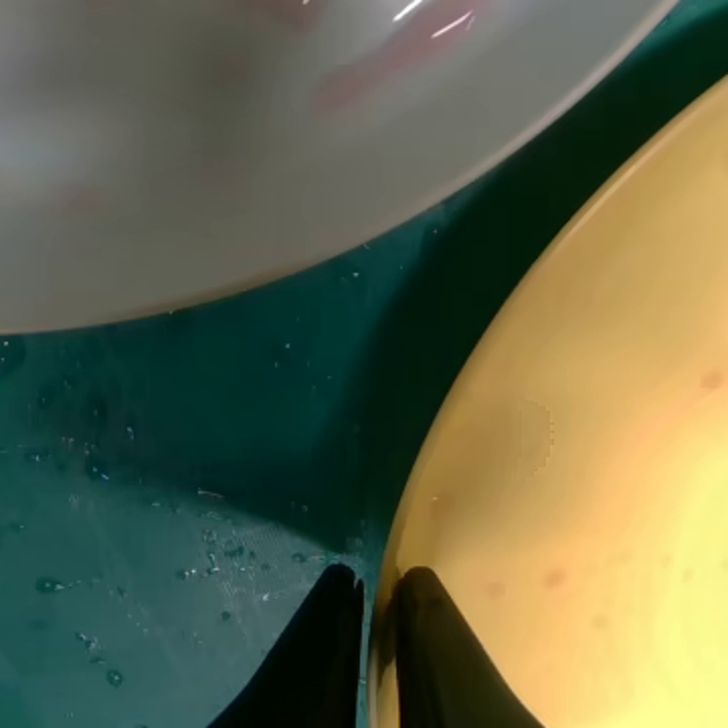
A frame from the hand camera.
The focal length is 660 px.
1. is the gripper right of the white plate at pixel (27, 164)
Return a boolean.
true
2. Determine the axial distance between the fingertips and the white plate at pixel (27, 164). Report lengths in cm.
1.2cm
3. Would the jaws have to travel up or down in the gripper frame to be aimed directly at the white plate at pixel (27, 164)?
up
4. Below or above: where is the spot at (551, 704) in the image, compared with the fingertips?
below
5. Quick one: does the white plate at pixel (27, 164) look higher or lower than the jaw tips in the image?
higher
